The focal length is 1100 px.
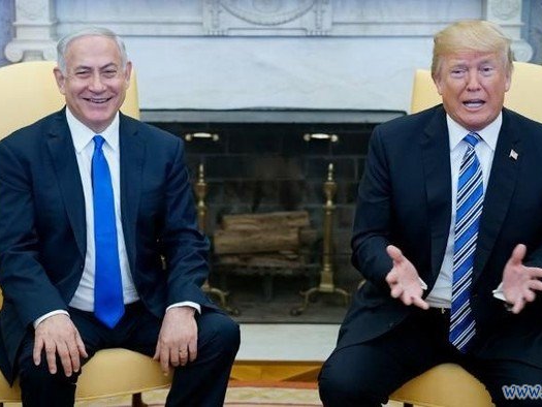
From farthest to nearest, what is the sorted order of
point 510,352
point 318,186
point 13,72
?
1. point 318,186
2. point 13,72
3. point 510,352

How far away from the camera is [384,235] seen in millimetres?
2721

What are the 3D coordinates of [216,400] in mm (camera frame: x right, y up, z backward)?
(-135, -484, -2697)

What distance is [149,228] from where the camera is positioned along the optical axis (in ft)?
9.22

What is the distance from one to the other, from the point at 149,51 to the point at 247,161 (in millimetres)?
640

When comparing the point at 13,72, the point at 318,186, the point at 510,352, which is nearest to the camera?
the point at 510,352

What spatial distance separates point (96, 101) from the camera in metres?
2.74

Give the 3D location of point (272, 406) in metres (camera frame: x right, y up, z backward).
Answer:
(0.00, -0.66, -3.58)

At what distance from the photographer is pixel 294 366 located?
4.07 meters

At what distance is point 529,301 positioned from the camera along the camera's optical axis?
98.8 inches

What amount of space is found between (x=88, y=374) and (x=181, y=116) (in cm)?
201

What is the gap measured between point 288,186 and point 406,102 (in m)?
0.62

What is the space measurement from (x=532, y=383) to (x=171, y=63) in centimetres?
256

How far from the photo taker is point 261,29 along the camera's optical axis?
181 inches

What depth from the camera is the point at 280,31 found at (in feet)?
15.1

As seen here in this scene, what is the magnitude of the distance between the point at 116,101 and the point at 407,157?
743mm

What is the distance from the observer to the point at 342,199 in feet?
15.0

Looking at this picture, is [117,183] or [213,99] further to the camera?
[213,99]

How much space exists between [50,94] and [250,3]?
159 centimetres

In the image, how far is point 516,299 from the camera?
8.24 ft

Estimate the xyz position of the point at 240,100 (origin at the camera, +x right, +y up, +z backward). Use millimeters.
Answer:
(-131, 436, -4652)

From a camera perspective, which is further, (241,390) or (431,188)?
(241,390)

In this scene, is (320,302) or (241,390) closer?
(241,390)
